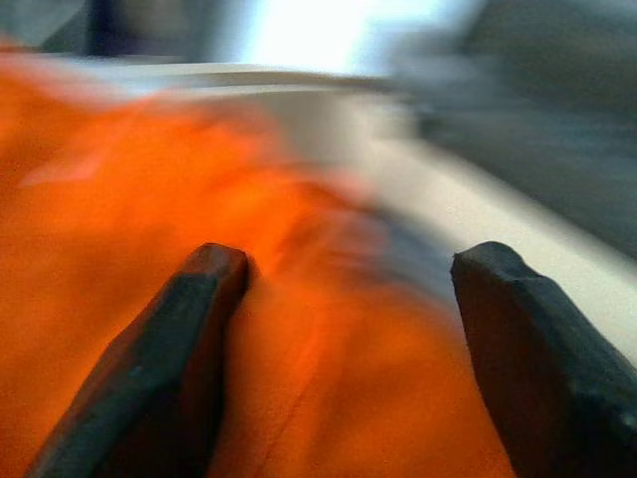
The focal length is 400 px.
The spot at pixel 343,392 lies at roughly 69 mm from the camera.
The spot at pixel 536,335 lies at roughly 64 mm from the camera.
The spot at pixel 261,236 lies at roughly 102 mm from the camera.
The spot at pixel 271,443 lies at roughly 62 mm from the camera.
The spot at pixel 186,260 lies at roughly 87 mm from the camera.
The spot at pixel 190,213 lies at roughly 109 mm from the camera.
